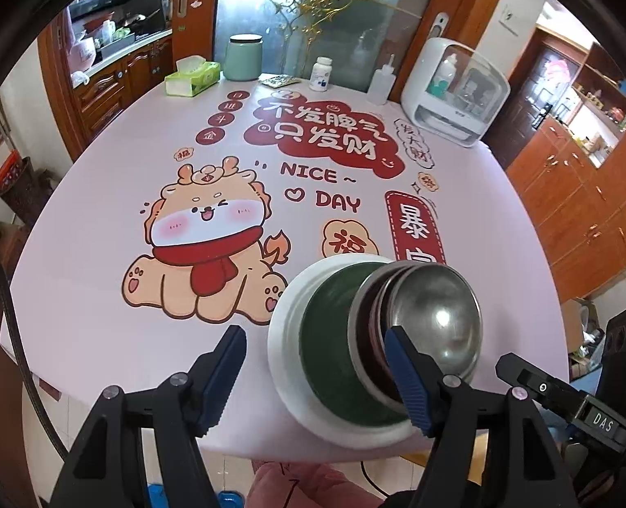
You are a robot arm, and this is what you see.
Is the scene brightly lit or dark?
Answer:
The scene is brightly lit.
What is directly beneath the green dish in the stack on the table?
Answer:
A white plate
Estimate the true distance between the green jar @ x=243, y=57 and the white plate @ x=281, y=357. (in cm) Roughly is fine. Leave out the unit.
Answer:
72
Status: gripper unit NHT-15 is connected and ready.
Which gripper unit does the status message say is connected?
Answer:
The connected gripper unit is NHT-15.
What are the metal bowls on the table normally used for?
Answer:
Holding or mixing food
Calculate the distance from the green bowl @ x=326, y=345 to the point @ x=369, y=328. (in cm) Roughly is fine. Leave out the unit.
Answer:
6
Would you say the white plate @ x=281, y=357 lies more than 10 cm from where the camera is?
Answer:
Yep
